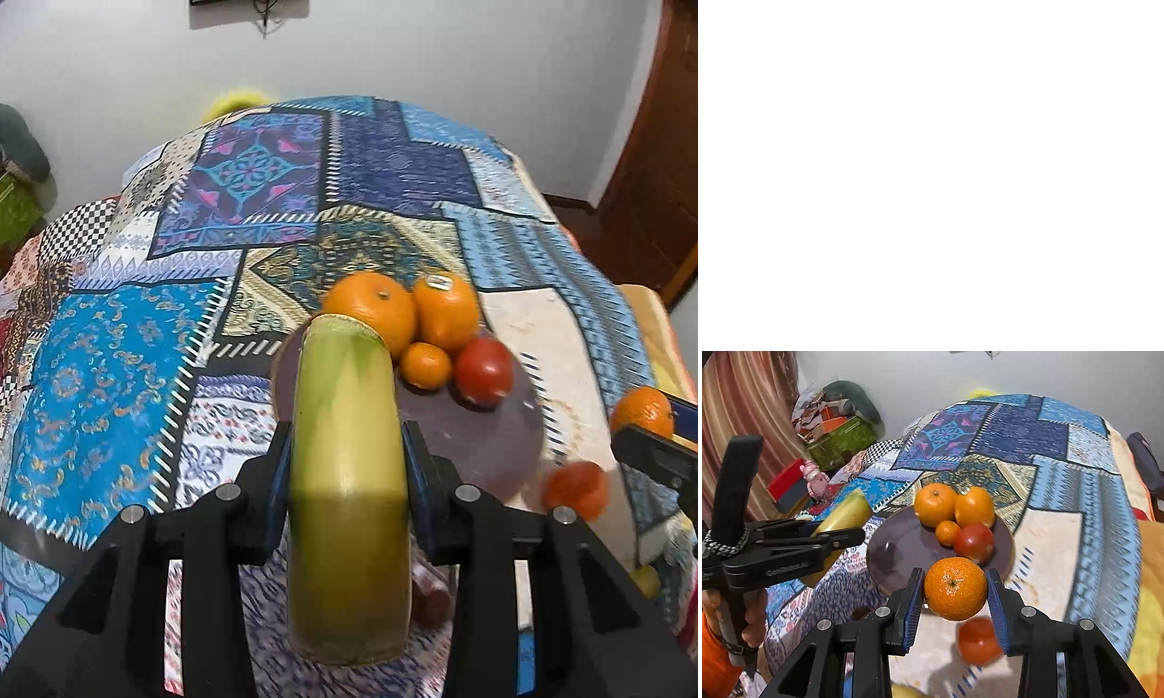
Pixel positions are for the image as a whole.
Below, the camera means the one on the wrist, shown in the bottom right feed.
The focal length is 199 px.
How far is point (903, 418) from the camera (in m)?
1.407
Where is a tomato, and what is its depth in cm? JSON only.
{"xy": [978, 641], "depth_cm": 14.5}
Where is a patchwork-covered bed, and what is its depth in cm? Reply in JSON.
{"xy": [1081, 494], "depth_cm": 28.3}
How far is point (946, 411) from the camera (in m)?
0.537
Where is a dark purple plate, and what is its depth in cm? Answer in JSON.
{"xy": [902, 547], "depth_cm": 27.5}
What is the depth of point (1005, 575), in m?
0.215
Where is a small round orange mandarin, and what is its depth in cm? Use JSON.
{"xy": [955, 592], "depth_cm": 10.0}
